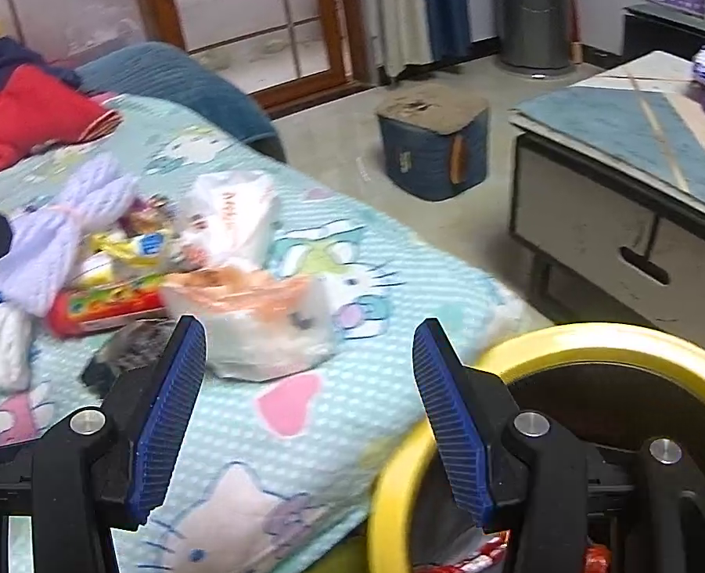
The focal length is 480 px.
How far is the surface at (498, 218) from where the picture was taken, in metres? 1.270 m
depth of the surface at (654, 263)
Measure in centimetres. 65.6 cm
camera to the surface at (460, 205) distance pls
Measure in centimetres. 133.3 cm
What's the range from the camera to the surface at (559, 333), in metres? 0.315 m
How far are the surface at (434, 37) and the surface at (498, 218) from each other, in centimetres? 114.5 cm
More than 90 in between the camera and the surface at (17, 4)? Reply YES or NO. NO
